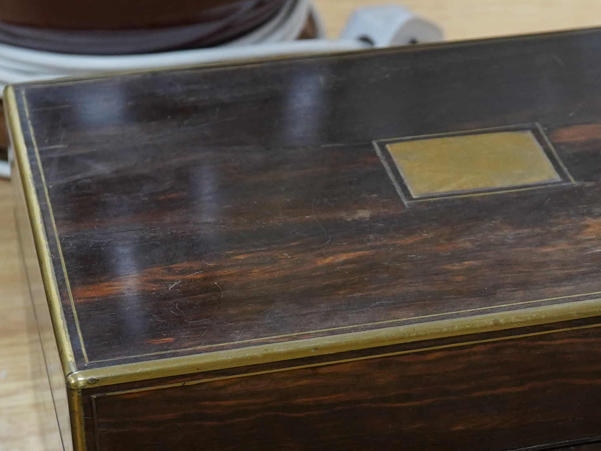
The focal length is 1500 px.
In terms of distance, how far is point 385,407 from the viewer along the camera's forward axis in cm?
46

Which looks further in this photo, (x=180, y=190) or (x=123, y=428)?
(x=180, y=190)

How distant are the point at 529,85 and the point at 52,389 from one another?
22cm

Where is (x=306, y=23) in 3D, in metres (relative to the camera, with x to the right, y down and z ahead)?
(0.00, -0.11, 0.82)

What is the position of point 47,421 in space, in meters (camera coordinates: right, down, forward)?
(-0.10, 0.08, 0.60)

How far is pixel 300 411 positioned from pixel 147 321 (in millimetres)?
54

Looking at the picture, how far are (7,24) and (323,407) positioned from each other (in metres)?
0.35

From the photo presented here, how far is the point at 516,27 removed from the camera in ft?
2.92

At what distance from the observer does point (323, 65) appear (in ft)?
2.02

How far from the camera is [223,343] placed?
0.45 metres

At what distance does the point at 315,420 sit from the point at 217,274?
0.06m

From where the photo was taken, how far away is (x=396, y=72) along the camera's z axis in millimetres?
614

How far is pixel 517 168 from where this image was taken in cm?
54

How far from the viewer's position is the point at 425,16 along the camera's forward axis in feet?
2.99

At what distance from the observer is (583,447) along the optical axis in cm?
48

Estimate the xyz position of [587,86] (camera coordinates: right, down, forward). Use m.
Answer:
(0.11, -0.06, 0.60)

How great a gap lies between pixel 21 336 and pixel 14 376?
3 cm

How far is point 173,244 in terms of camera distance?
50 cm

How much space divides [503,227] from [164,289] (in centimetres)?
11
